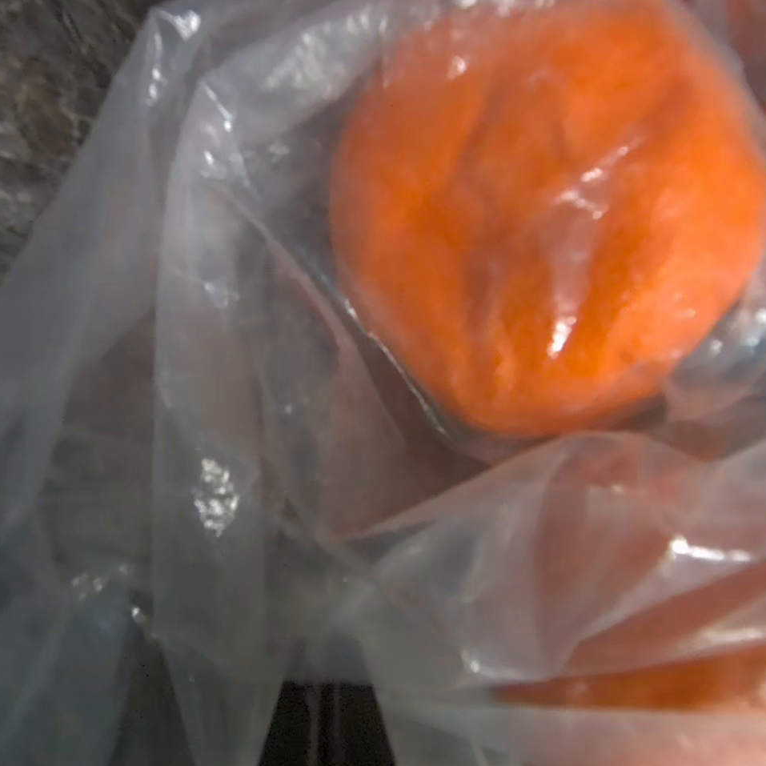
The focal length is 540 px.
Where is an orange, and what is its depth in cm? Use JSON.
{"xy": [555, 195], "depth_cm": 7.1}
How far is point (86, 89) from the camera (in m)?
0.099
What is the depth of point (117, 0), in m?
0.103
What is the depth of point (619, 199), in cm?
7.0
